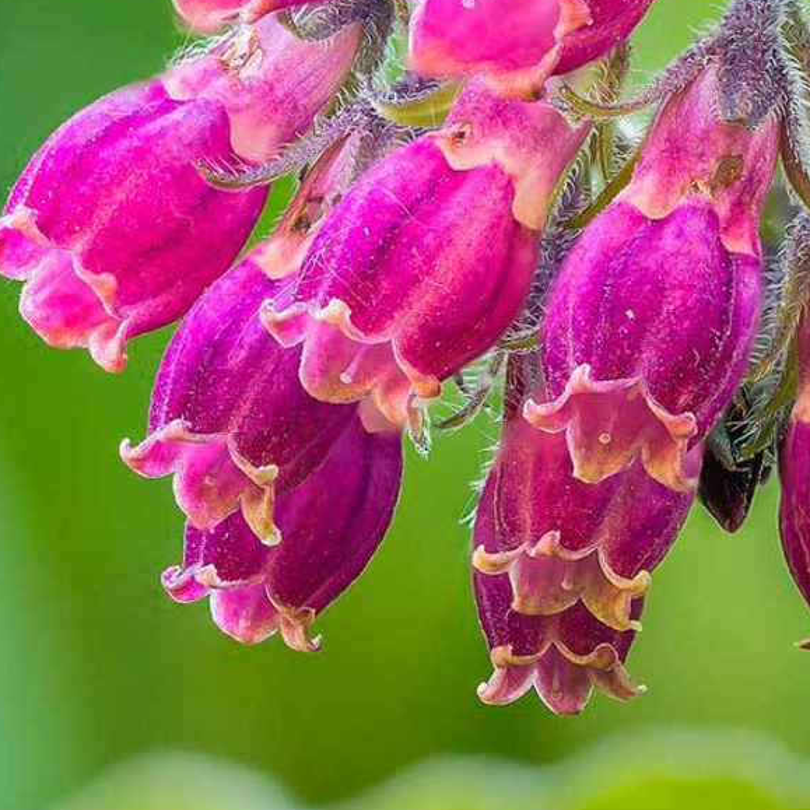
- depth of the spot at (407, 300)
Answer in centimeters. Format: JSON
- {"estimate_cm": 11.6}
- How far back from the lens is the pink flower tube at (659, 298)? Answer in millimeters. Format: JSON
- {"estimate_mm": 117}
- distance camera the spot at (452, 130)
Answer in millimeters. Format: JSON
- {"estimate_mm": 121}
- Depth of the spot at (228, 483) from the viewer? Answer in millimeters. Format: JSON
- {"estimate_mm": 122}
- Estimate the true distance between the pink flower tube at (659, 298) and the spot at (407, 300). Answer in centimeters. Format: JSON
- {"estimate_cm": 0.8}
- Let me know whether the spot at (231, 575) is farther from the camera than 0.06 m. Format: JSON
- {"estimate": true}
